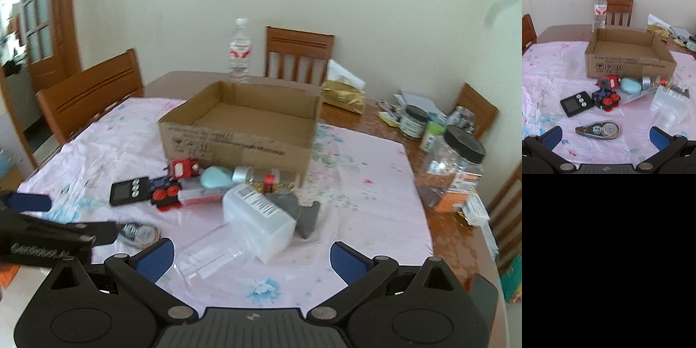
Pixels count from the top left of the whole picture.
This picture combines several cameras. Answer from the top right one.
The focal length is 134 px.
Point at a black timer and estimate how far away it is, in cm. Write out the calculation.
Position in the image: (576, 103)
Opposite edges: (563, 109), (590, 97)
Apparent span = sqrt((590 - 563)**2 + (109 - 97)**2) = 30 px
Actual span ~ 6.9 cm
Depth = focal length * actual span / apparent span = 134 * 6.9 / 30 = 30.8 cm
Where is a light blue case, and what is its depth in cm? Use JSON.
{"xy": [630, 87], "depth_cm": 33.1}
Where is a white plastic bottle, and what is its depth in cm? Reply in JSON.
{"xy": [670, 104], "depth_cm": 25.7}
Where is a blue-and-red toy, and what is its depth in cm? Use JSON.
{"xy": [606, 99], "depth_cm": 28.7}
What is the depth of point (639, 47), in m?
0.52
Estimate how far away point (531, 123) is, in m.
0.26
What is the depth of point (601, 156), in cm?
22.6
